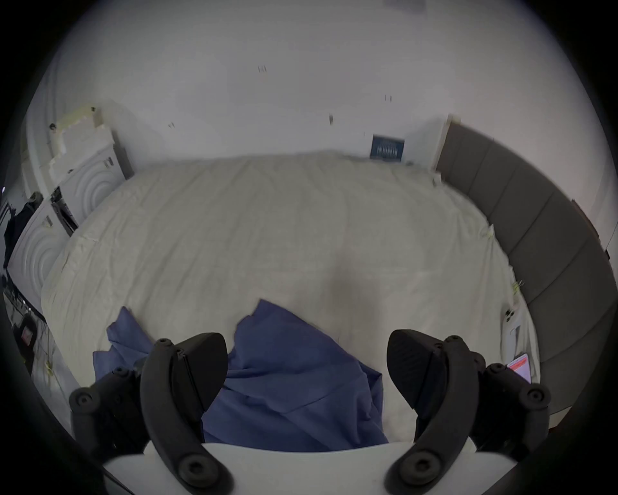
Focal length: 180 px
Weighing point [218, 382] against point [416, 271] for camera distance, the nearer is point [218, 382].
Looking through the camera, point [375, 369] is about 9.1 inches away.
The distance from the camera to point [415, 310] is 11.2 inches.
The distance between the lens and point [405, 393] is 2.7 inches.
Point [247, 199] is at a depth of 20.5 inches.
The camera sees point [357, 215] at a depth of 18.1 inches.
